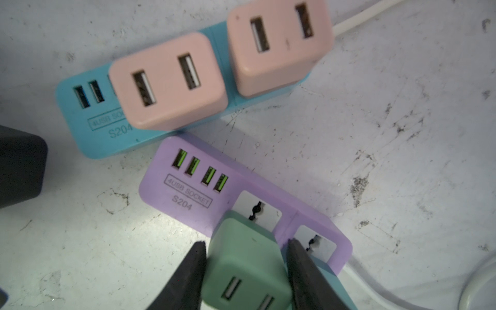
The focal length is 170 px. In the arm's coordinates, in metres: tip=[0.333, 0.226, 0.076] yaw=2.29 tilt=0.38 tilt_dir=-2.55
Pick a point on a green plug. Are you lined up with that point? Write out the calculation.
Green plug: pixel (243, 257)
Where the gripper would land: (243, 249)
Error right in the picture ≈ 0.000 m
Error up in the picture ≈ 0.004 m
Picture right, in the arm's axes = (cos(yaw), sin(yaw)) = (cos(2.29), sin(2.29)) = (-0.659, 0.752)
Picture up, in the arm's axes = (-sin(yaw), cos(yaw)) = (-0.752, -0.659)
Move = error right * picture right + error up * picture up = 0.000 * (-0.659, 0.752) + 0.004 * (-0.752, -0.659) = (-0.003, -0.003) m
New position = tip + move = (0.333, 0.226) + (-0.003, -0.003) = (0.330, 0.223) m
Distance to move = sqrt((-0.003)^2 + (-0.003)^2) = 0.004 m
Lined up (within 0.02 m)? 0.004 < 0.02, so yes
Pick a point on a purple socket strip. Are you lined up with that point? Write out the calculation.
Purple socket strip: pixel (192, 187)
Where the gripper would land: (243, 249)
Error right in the picture ≈ -0.032 m
Error up in the picture ≈ 0.024 m
Picture right, in the arm's axes = (cos(yaw), sin(yaw)) = (cos(2.29), sin(2.29)) = (-0.659, 0.752)
Picture up, in the arm's axes = (-sin(yaw), cos(yaw)) = (-0.752, -0.659)
Move = error right * picture right + error up * picture up = -0.032 * (-0.659, 0.752) + 0.024 * (-0.752, -0.659) = (0.003, -0.040) m
New position = tip + move = (0.333, 0.226) + (0.003, -0.040) = (0.336, 0.186) m
Distance to move = sqrt(0.003^2 + (-0.040)^2) = 0.040 m
Lined up (within 0.02 m)? 0.040 >= 0.02, so no
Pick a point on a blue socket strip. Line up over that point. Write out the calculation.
Blue socket strip: pixel (88, 125)
Where the gripper would land: (243, 249)
Error right in the picture ≈ -0.095 m
Error up in the picture ≈ 0.063 m
Picture right, in the arm's axes = (cos(yaw), sin(yaw)) = (cos(2.29), sin(2.29)) = (-0.659, 0.752)
Picture up, in the arm's axes = (-sin(yaw), cos(yaw)) = (-0.752, -0.659)
Move = error right * picture right + error up * picture up = -0.095 * (-0.659, 0.752) + 0.063 * (-0.752, -0.659) = (0.015, -0.113) m
New position = tip + move = (0.333, 0.226) + (0.015, -0.113) = (0.348, 0.113) m
Distance to move = sqrt(0.015^2 + (-0.113)^2) = 0.114 m
Already lined up (within 0.02 m)? 0.114 >= 0.02, so no
